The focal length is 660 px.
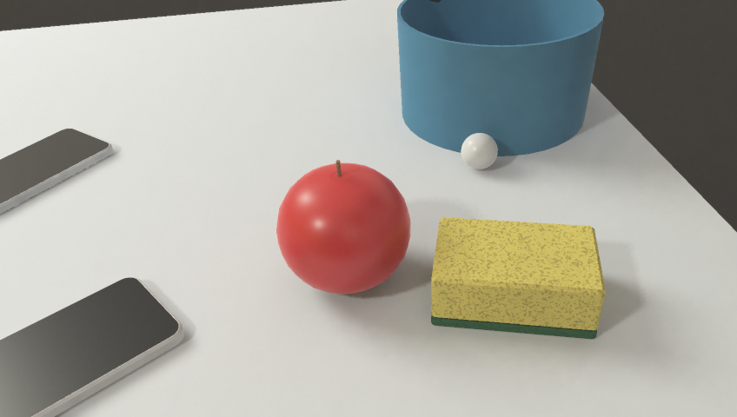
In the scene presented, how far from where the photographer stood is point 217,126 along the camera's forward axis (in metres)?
0.607

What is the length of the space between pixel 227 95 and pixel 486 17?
0.877ft

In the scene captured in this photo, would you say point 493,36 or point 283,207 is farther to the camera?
point 493,36

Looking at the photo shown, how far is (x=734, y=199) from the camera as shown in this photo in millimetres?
1984

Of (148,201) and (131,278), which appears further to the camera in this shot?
(148,201)

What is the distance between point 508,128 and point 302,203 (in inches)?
8.61

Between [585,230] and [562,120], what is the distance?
16.7 cm

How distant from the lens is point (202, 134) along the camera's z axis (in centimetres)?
59.6

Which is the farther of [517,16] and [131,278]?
[517,16]

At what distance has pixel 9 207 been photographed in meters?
0.508

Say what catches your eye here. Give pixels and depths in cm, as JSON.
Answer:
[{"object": "ball", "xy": [479, 150], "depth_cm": 50.5}, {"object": "pot", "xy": [497, 78], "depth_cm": 49.8}, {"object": "sponge", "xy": [517, 277], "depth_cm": 36.3}]

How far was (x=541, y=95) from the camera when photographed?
510 millimetres

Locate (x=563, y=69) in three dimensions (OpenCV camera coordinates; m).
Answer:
(0.150, -0.107, 0.503)

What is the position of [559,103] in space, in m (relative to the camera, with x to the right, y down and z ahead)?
(0.152, -0.083, 0.522)

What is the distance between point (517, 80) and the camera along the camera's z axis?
0.498 metres

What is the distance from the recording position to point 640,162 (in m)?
0.520

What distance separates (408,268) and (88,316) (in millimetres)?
200

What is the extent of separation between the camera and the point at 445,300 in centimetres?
37.2
